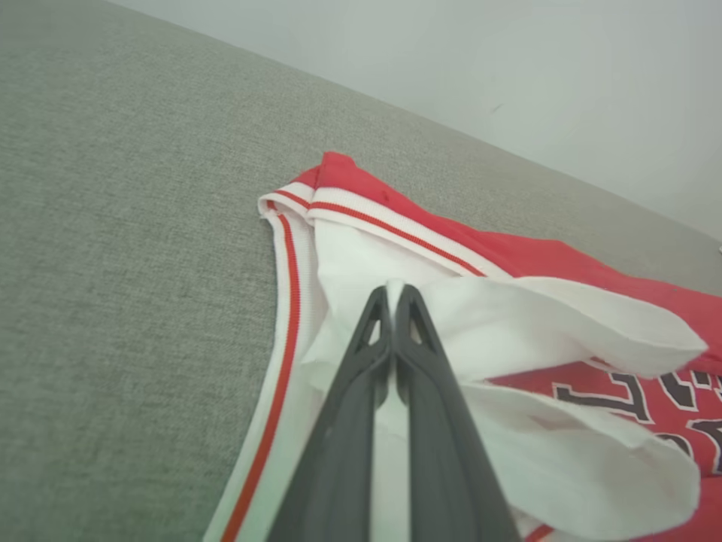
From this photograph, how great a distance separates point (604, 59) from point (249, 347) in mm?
603

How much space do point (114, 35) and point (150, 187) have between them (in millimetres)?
173

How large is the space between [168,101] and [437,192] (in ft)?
0.55

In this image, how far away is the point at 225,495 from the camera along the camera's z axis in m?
0.10

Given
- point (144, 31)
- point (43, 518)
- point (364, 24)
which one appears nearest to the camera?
point (43, 518)

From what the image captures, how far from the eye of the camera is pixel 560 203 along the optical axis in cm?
31.8

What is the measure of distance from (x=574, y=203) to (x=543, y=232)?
10.8cm

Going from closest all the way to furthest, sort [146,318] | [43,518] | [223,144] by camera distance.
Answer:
[43,518]
[146,318]
[223,144]

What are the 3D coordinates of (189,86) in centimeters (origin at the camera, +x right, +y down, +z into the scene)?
(-10.5, -11.3, 23.4)

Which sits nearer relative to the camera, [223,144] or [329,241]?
[329,241]

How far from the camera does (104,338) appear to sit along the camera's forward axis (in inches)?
4.62

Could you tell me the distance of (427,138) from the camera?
312 mm

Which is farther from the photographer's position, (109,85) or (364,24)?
(364,24)

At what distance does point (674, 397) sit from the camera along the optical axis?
0.18 metres

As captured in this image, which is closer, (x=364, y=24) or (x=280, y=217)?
(x=280, y=217)

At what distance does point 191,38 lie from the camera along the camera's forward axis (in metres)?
0.30

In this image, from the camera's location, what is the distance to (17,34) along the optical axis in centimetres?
21.7

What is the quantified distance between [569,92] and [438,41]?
0.21 meters

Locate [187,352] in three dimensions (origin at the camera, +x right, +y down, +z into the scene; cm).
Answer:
(-5.7, 2.7, 12.2)

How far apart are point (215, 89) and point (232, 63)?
6.2 centimetres

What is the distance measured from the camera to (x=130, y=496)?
96 mm

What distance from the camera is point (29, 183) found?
0.476 ft

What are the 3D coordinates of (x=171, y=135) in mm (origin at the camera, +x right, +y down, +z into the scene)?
(-95, -68, 191)
